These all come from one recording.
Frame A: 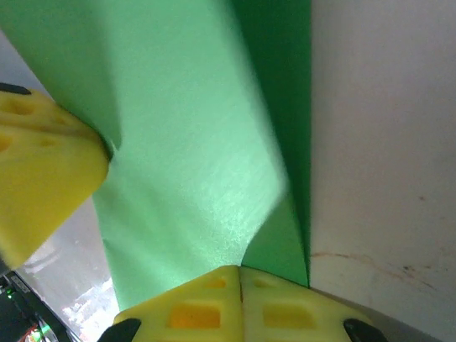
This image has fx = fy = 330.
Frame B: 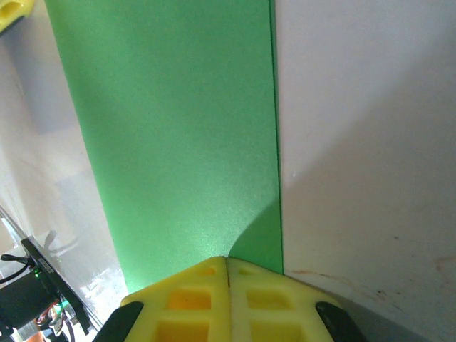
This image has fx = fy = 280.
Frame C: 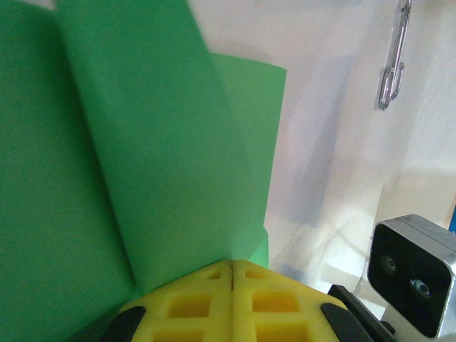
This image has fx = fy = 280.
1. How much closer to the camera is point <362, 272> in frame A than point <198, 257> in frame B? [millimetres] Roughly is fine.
38 millimeters
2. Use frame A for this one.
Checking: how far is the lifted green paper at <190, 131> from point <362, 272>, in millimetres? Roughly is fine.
about 49 millimeters
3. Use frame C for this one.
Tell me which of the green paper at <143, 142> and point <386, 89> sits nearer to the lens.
the green paper at <143, 142>
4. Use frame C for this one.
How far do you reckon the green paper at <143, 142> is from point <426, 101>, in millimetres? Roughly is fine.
about 660 millimeters
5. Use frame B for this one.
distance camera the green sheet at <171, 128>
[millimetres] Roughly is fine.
about 82 millimeters
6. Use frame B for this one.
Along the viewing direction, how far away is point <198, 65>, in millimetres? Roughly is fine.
about 67 millimeters
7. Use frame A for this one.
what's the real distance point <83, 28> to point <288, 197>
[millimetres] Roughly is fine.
about 72 millimeters
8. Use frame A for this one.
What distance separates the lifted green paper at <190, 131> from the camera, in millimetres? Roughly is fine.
about 80 millimeters
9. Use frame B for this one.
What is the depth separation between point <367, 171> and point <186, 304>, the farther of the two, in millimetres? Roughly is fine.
about 24 millimeters
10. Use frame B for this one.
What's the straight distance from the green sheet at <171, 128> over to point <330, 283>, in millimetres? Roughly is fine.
about 59 millimeters
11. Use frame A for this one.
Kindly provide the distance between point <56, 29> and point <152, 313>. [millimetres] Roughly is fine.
about 87 millimeters
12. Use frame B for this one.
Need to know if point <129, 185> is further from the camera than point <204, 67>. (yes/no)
yes
